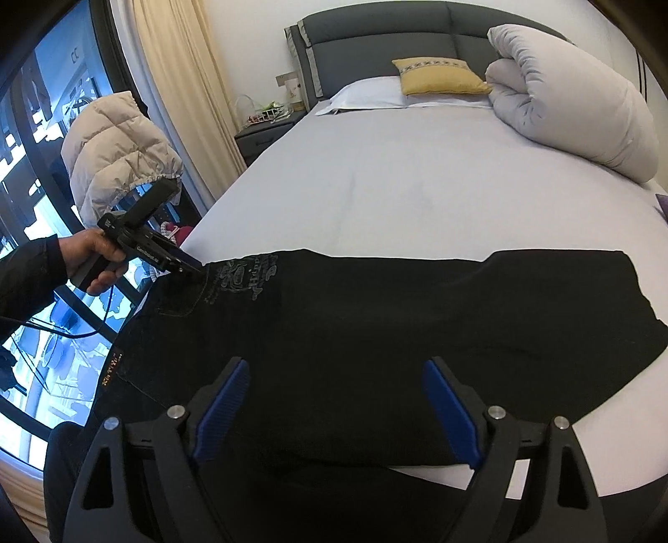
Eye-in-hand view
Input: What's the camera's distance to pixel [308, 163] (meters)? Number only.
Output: 0.564
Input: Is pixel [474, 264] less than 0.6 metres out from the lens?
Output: Yes
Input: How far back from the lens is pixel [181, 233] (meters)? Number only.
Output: 1.057
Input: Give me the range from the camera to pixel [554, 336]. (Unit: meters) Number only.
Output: 0.174
